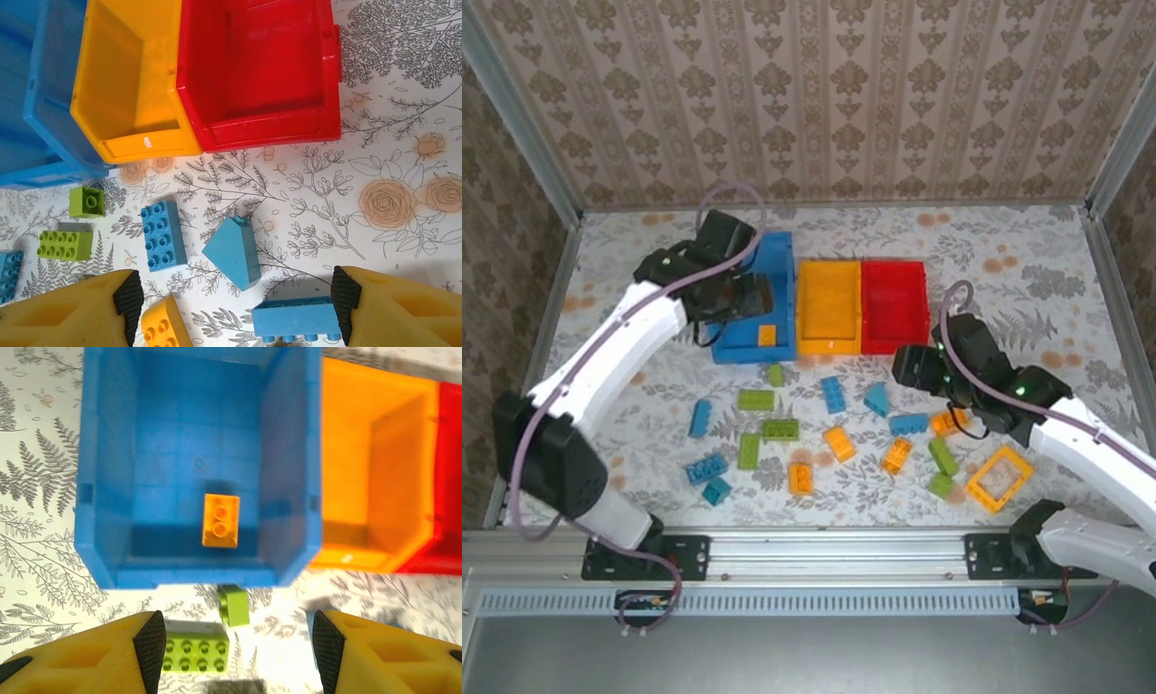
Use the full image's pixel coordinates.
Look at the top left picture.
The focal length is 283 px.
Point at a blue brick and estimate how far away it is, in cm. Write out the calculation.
Pixel: (164, 235)
Opposite edges: (156, 203), (168, 268)
Span in pixels = sqrt((168 - 156)^2 + (268 - 203)^2) = 66 px
Physical span: about 6.2 cm
Distance = focal length * physical span / span in pixels = 283 * 6.2 / 66 = 26.6 cm
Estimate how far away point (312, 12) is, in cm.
27.7
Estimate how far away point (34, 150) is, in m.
0.37
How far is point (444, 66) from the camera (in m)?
0.23
